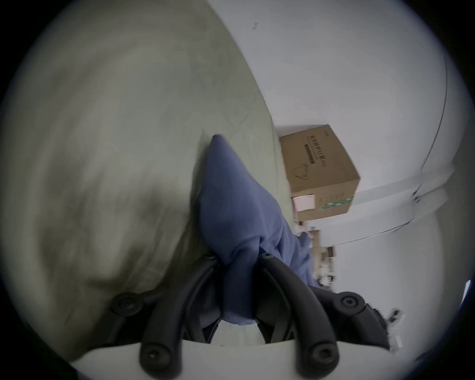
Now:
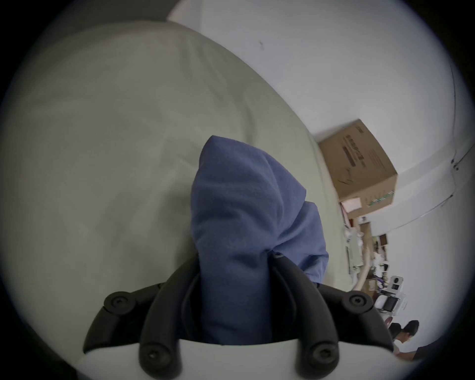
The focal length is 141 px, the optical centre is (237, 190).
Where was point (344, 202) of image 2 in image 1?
[296, 199]
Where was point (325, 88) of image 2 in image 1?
[301, 83]
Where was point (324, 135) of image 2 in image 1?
[288, 131]
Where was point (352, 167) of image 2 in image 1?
[311, 164]
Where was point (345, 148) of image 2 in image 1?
[306, 146]
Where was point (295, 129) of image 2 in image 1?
[256, 97]
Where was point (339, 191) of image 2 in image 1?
[293, 185]
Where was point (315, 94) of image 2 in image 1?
[289, 86]
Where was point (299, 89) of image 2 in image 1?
[274, 76]
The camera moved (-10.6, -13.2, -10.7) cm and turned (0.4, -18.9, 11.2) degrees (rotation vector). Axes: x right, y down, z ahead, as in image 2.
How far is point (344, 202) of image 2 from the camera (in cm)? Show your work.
Match in image 1: (296, 199)
Lens distortion: too large to triangulate
Depth ≈ 81.5 cm
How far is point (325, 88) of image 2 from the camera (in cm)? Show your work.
Match in image 1: (301, 83)
Lens distortion: too large to triangulate
Depth ≈ 69.4 cm
